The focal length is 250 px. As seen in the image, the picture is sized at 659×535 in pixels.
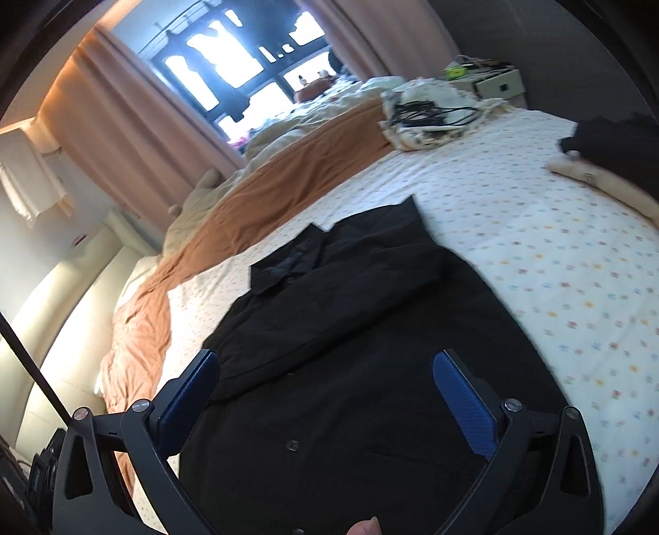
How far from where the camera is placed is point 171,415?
2.57 inches

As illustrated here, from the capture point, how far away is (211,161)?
4.272 feet

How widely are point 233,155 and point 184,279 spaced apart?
0.877 meters

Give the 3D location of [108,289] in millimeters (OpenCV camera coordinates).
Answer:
(-1287, 64, 1136)

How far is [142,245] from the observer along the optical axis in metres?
1.527

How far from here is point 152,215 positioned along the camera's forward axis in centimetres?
144.7

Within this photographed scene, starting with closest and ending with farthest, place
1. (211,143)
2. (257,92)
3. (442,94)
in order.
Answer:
(442,94)
(211,143)
(257,92)

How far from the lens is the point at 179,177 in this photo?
1.350 metres

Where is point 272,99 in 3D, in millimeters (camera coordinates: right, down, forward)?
(-494, -1559, 1871)

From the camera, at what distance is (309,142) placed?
2.435 ft

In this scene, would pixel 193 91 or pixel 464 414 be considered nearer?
pixel 464 414

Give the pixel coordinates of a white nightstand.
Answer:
[497, 81]

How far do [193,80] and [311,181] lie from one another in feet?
5.451

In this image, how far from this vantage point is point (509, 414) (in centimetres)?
6.0

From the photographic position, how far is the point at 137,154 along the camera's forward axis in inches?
47.16

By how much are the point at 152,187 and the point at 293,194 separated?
4.034ft

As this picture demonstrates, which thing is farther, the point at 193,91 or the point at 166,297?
the point at 193,91

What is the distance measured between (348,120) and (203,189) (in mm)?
1045
